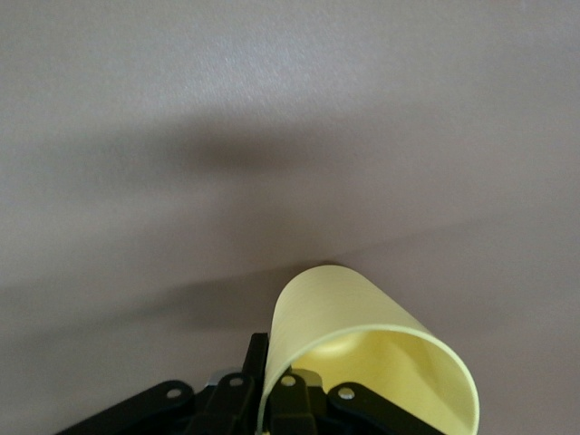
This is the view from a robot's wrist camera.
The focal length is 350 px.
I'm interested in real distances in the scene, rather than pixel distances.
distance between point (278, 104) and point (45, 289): 161 mm
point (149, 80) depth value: 164 mm
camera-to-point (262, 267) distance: 202 mm
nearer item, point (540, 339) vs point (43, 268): point (43, 268)
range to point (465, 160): 194 mm
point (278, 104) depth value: 174 mm
